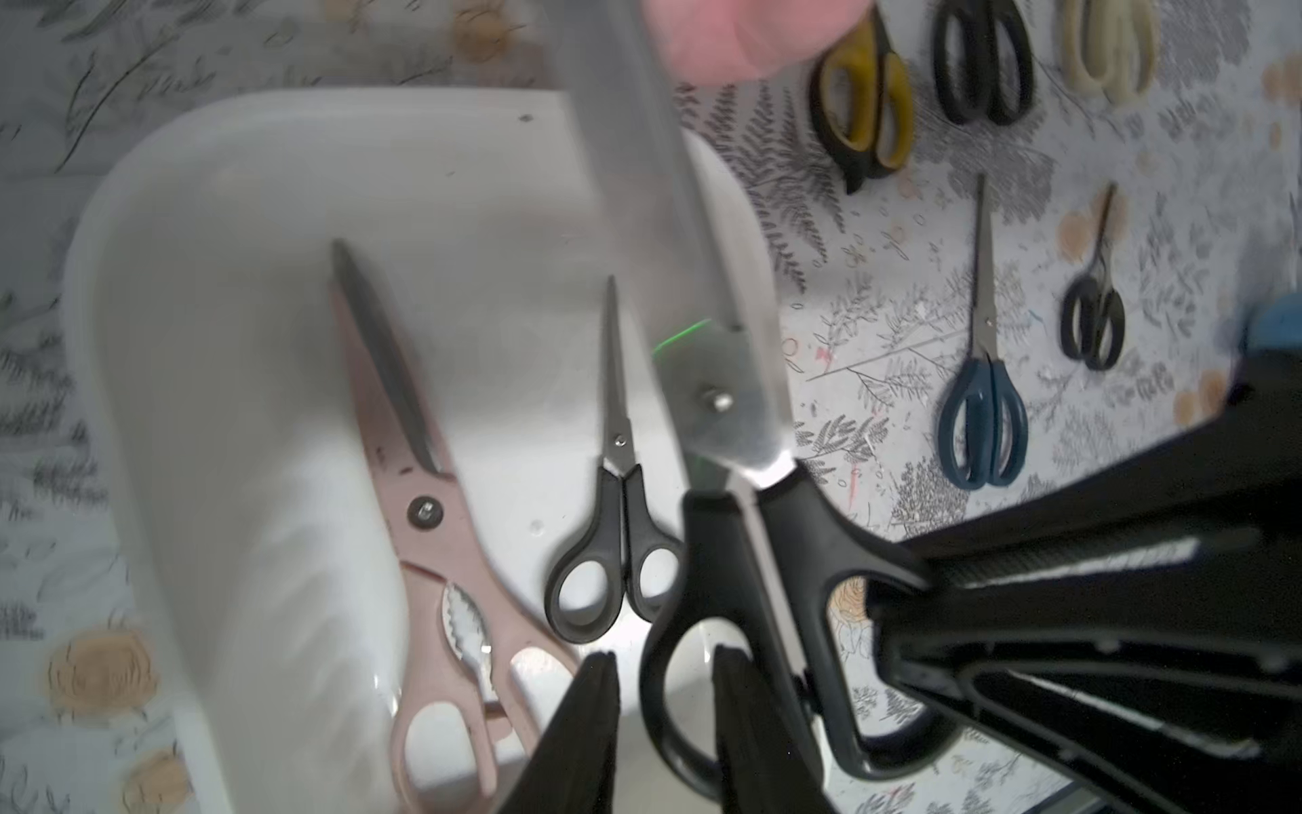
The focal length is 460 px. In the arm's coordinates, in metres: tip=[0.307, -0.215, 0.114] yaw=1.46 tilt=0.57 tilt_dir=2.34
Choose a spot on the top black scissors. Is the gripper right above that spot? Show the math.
Top black scissors: at (974, 97)
Spot straight below the gripper: (660, 668)
Gap right in the picture: about 0.230 m
Gap up in the picture: about 0.208 m
Picture right, in the arm's axes = (cos(yaw), sin(yaw)) = (cos(1.46), sin(1.46)) = (0.111, 0.994)
Picture up, in the arm's axes = (-sin(yaw), cos(yaw)) = (-0.994, 0.111)
Move = gap right * picture right + gap up * picture up = 0.230 * (0.111, 0.994) + 0.208 * (-0.994, 0.111) = (-0.181, 0.252) m
New position = tip + move = (0.307, -0.215) + (-0.181, 0.252) = (0.126, 0.037) m
Distance to move = sqrt((-0.181)^2 + 0.252^2) = 0.310 m
Lined up (within 0.02 m)? 0.310 >= 0.02, so no
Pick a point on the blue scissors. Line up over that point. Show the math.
Blue scissors: at (983, 391)
Spot straight below the gripper: (660, 668)
Gap right in the picture: about 0.244 m
Gap up in the picture: about 0.051 m
Picture right, in the arm's axes = (cos(yaw), sin(yaw)) = (cos(1.46), sin(1.46)) = (0.111, 0.994)
Picture up, in the arm's axes = (-sin(yaw), cos(yaw)) = (-0.994, 0.111)
Move = gap right * picture right + gap up * picture up = 0.244 * (0.111, 0.994) + 0.051 * (-0.994, 0.111) = (-0.024, 0.248) m
New position = tip + move = (0.307, -0.215) + (-0.024, 0.248) = (0.283, 0.033) m
Distance to move = sqrt((-0.024)^2 + 0.248^2) = 0.249 m
Lined up before the move (within 0.02 m)? 0.249 >= 0.02, so no
